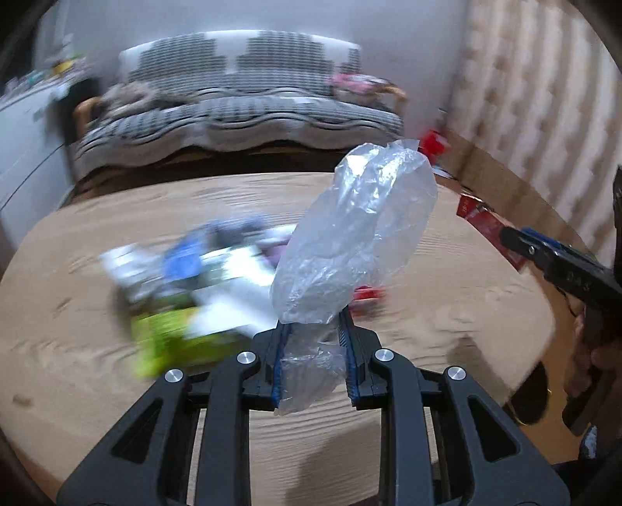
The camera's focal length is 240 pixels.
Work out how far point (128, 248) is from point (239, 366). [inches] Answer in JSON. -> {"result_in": 8.9}
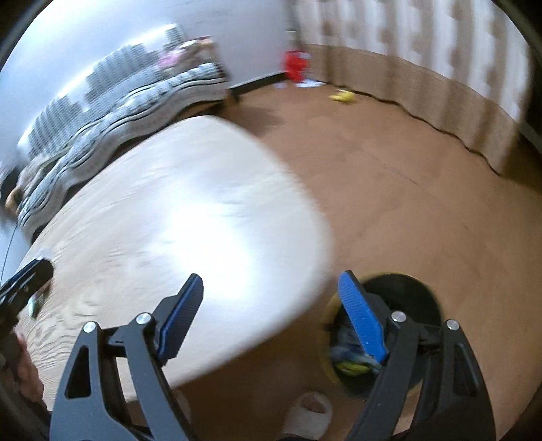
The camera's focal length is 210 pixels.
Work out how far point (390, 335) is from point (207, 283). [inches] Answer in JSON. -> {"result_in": 6.2}
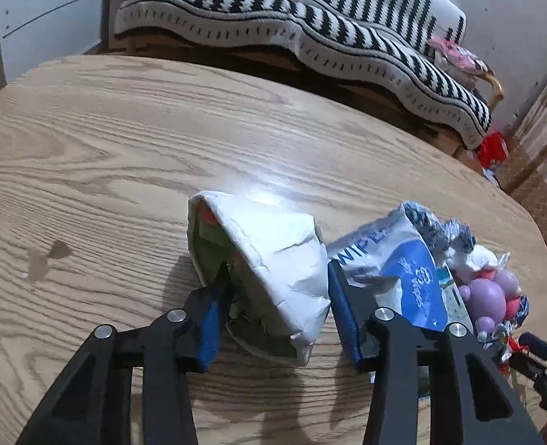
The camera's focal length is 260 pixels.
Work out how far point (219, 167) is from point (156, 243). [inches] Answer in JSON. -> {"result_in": 3.1}
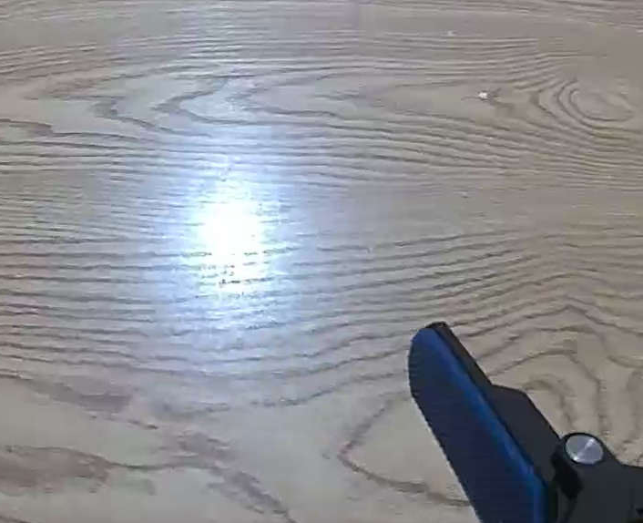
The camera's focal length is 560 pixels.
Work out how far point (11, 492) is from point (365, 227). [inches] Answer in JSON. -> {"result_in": 7.0}
